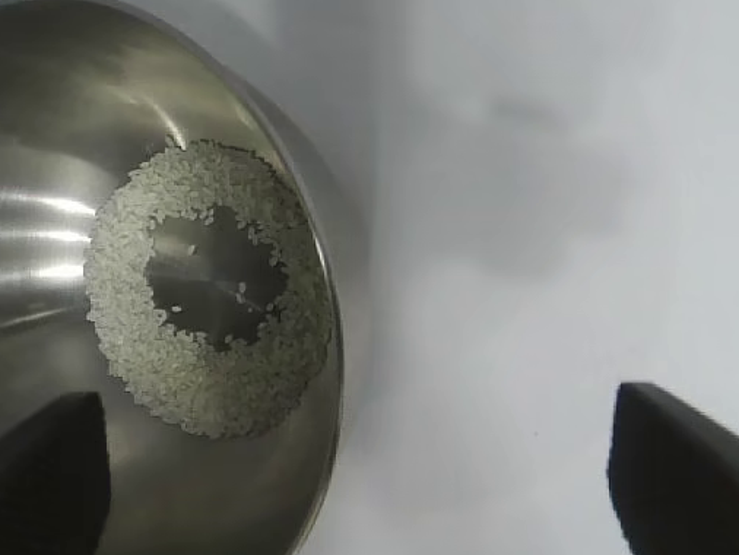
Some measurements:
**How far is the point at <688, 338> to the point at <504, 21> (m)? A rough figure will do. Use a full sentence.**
Measured in 3D, the distance from the point at <688, 338> to the point at <504, 21> is 0.12 metres.

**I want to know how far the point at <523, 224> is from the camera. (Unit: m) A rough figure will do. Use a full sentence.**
The estimated depth of the point at <523, 224> from the camera is 0.26 metres.

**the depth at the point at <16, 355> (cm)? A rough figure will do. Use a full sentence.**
The range from the camera to the point at <16, 355> is 29 centimetres.

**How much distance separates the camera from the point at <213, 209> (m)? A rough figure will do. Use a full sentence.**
The camera is separated from the point at <213, 209> by 0.29 metres.

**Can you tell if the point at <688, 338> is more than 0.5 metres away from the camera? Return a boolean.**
false

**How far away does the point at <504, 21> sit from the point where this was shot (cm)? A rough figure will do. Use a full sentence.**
Seen from the camera, the point at <504, 21> lies at a depth of 25 centimetres.

